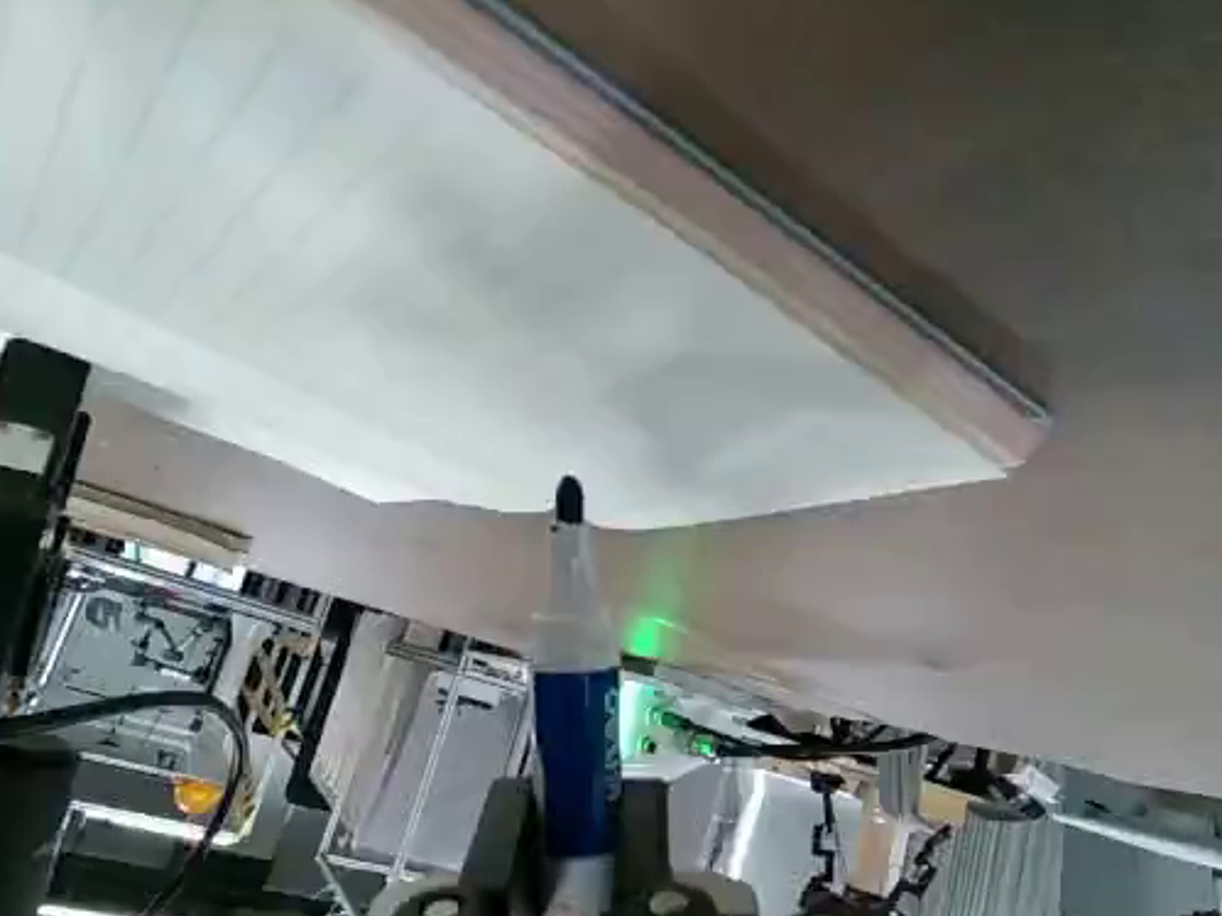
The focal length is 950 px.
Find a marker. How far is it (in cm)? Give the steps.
Position in the image: (576, 645)
Endpoints: (575, 481), (575, 855)
Apparent span = 855 − 481 = 374 px
Physical span ≈ 5.7 cm
Depth = focal length × physical span ÷ apparent span = 950 × 5.7 ÷ 374 = 14.5 cm
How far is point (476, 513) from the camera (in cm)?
38.3
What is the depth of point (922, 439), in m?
0.15
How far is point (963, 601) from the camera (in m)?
0.29
